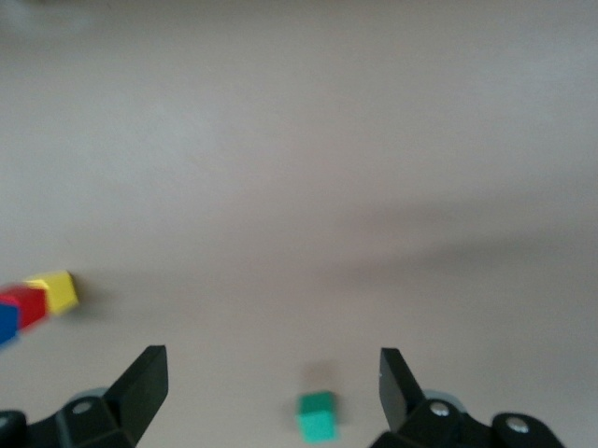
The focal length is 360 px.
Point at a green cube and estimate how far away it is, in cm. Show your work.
Position in the image: (316, 414)
Opposite edges: (297, 419), (334, 415)
Size in the image = sqrt((334 - 297)**2 + (419 - 415)**2) = 37 px
Actual size ~ 5.4 cm
Distance from the camera = focal length * actual size / size in the image = 360 * 5.4 / 37 = 52.5 cm
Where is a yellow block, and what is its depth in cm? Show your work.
Position in the image: (61, 299)
Opposite edges: (46, 274), (58, 314)
Size in the image = sqrt((58 - 46)**2 + (314 - 274)**2) = 42 px
Actual size ~ 6.3 cm
Distance from the camera = focal length * actual size / size in the image = 360 * 6.3 / 42 = 54.0 cm
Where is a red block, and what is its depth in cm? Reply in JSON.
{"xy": [28, 299], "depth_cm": 47.7}
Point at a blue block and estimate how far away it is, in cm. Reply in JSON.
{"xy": [9, 313], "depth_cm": 45.4}
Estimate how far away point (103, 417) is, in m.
0.099
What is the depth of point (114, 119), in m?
0.508
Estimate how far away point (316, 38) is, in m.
0.476
